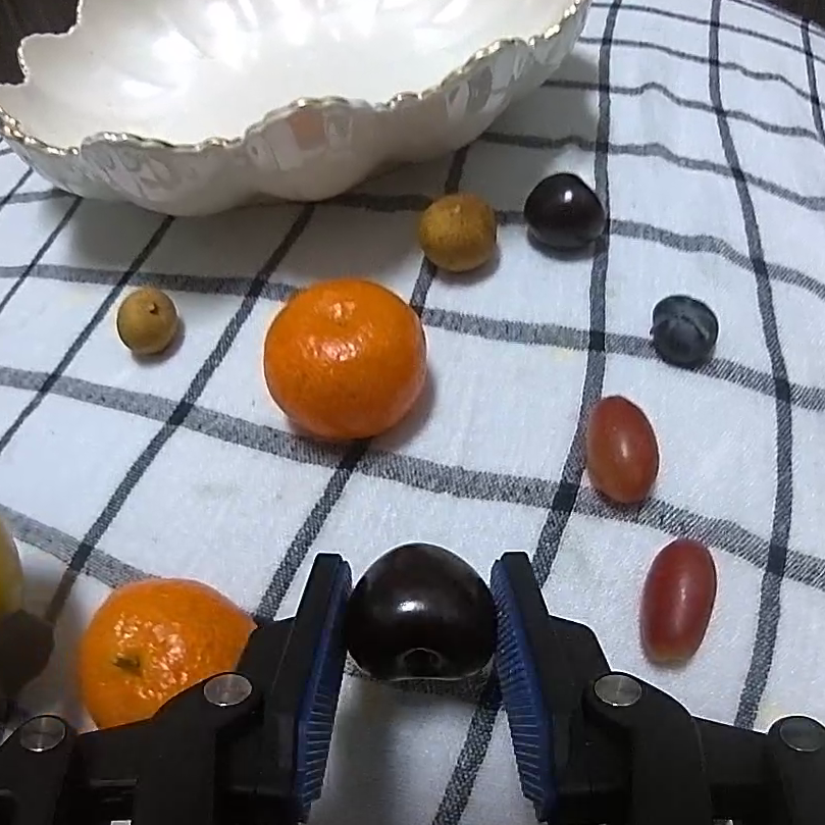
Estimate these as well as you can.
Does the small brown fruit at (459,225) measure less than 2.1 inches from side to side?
yes
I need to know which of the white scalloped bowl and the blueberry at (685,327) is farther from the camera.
the white scalloped bowl
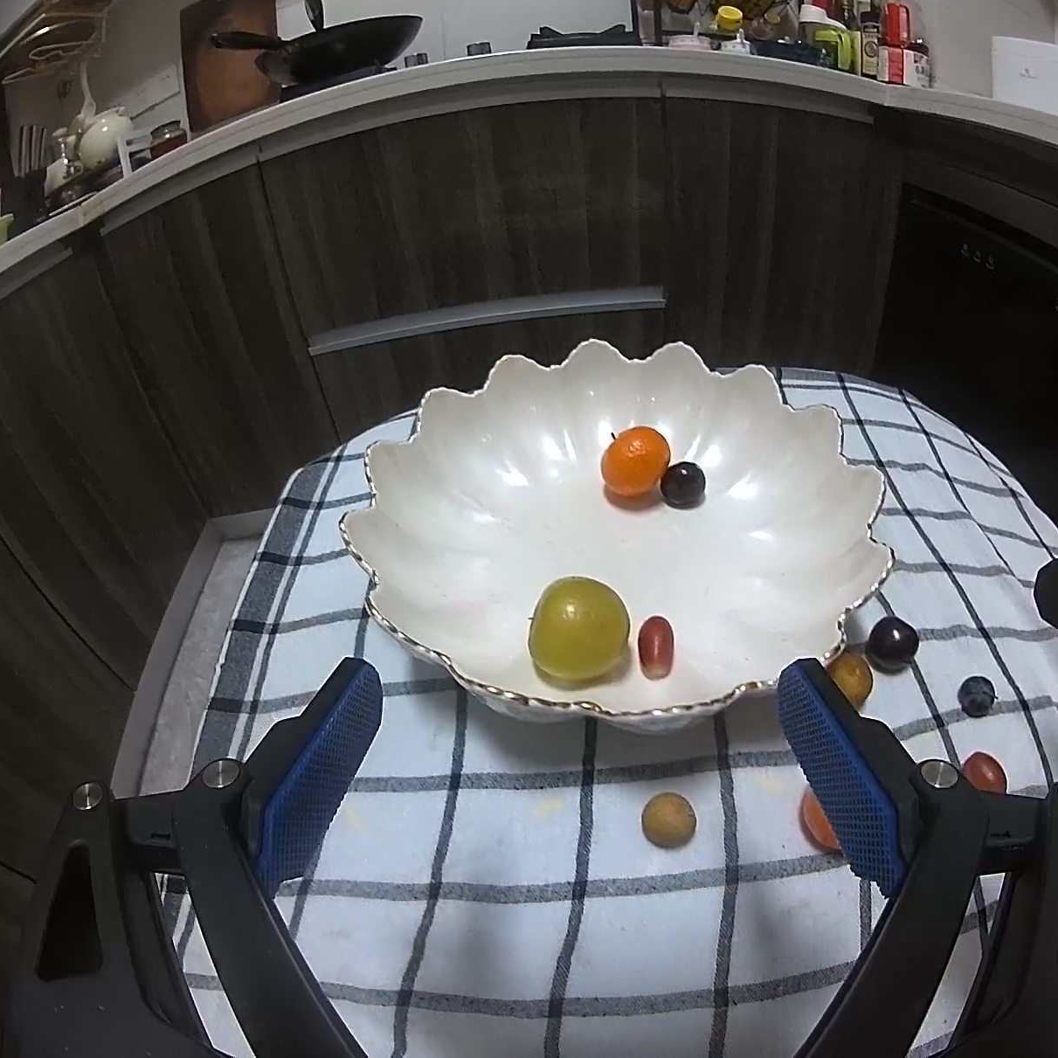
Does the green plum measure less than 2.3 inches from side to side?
yes
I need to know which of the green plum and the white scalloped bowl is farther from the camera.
the white scalloped bowl
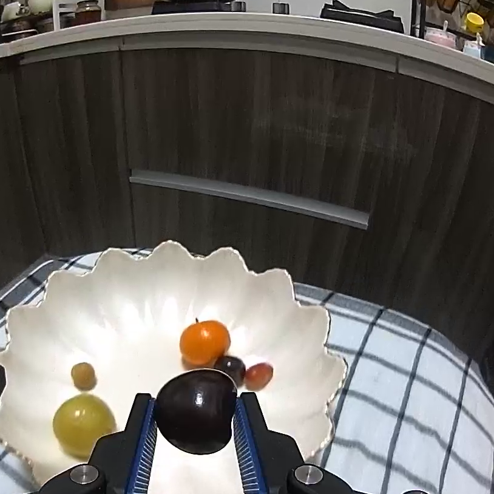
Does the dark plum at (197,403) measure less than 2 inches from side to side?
yes
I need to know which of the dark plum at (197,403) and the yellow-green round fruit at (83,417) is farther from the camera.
the yellow-green round fruit
